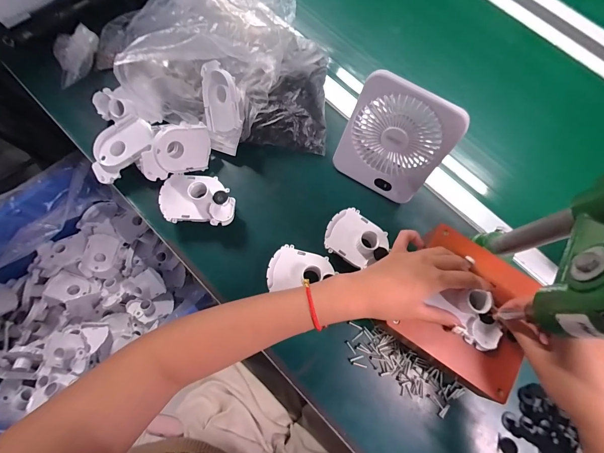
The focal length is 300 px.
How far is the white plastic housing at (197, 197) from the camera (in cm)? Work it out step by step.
Edge pixels: (158, 197), (235, 202)
Actual size ≈ 10.9 cm
Size in the image = √((235 - 158)² + (202 - 197)²) = 77 px
Depth = focal length × actual size / size in the image = 300 × 10.9 / 77 = 42.5 cm
